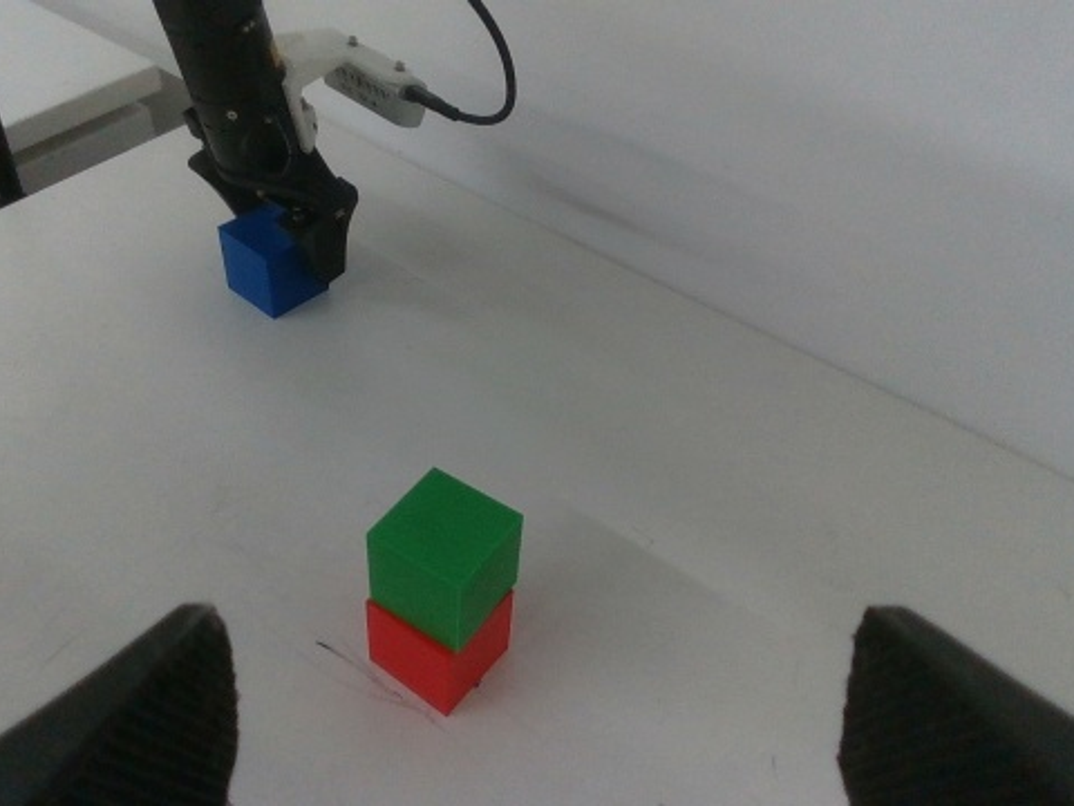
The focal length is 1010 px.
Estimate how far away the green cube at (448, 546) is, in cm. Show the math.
Actual size ≈ 6.8 cm
Endpoints: (403, 617), (482, 495)
Size in pixels = √((482 − 403)² + (617 − 495)²) = 145 px
Depth = focal length × actual size / size in pixels = 1010 × 6.8 / 145 = 47.4 cm
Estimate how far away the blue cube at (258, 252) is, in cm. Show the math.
Actual size ≈ 6.8 cm
Endpoints: (238, 218), (292, 308)
Size in pixels = √((292 − 238)² + (308 − 218)²) = 105 px
Depth = focal length × actual size / size in pixels = 1010 × 6.8 / 105 = 65.4 cm
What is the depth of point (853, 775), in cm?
11.7
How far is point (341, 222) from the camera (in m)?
0.659
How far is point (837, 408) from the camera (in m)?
0.647
